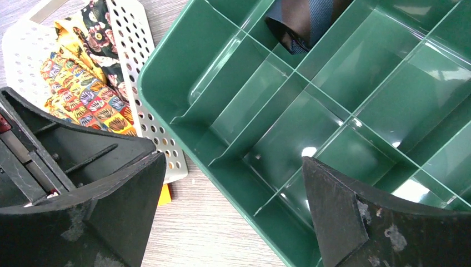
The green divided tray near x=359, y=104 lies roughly seventeen centimetres from the fingertips.
